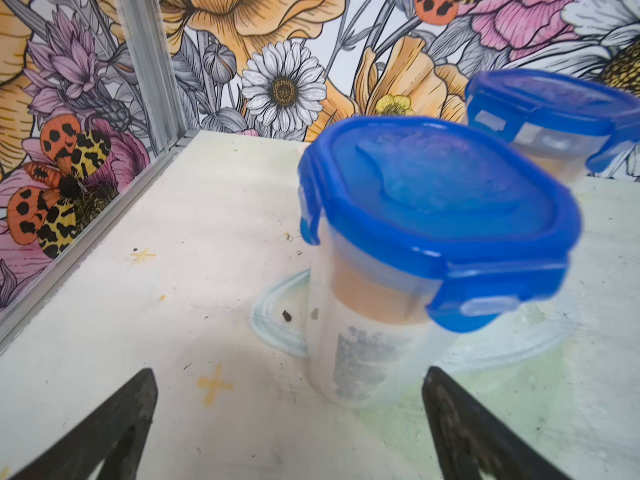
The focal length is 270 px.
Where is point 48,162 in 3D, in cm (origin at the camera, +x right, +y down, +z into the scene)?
(-27.6, -7.4, 24.3)

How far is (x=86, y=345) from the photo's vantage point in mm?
172

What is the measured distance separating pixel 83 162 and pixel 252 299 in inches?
10.36

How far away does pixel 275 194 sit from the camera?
0.309 m

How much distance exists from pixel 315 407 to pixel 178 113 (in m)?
0.448

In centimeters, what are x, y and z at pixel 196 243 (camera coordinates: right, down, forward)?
(-11.8, 0.3, 24.5)

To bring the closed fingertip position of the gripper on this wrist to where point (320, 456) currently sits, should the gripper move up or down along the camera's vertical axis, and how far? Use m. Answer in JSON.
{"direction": "down", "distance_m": 0.065}

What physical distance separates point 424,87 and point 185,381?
1.381ft

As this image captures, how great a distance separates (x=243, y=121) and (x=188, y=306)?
32.1cm

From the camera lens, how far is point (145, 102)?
37.1 centimetres

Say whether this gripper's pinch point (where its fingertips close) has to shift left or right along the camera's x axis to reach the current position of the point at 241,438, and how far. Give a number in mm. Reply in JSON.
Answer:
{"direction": "left", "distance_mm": 36}

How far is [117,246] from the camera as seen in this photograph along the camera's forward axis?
9.12 inches

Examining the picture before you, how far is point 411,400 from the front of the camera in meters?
0.180

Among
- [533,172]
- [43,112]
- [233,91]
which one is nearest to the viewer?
[533,172]

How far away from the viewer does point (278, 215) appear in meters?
0.283

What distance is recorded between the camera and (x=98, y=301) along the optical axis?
0.194 meters

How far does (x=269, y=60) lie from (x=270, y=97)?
0.046 meters

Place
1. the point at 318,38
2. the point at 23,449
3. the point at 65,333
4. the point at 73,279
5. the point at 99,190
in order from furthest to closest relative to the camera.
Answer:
the point at 318,38
the point at 99,190
the point at 73,279
the point at 65,333
the point at 23,449

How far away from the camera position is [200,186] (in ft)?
0.997

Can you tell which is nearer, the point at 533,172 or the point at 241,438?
the point at 533,172

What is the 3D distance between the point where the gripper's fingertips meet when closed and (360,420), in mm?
96

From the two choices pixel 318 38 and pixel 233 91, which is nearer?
pixel 318 38

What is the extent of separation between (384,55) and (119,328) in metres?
0.408

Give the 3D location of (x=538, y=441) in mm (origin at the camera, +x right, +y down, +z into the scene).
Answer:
(127, 111, 176)

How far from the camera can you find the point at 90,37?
277mm

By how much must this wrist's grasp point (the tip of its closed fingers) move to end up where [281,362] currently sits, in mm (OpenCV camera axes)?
(-17, 30, 88)
